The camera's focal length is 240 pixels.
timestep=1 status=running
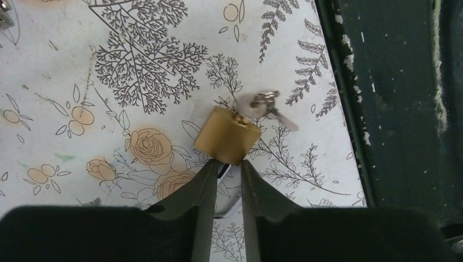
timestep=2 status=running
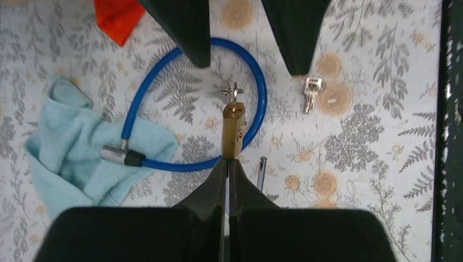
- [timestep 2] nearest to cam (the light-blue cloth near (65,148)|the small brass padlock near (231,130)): small brass padlock
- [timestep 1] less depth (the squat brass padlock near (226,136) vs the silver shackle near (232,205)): squat brass padlock
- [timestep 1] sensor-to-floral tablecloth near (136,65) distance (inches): 4.9
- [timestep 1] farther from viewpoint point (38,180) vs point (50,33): point (38,180)
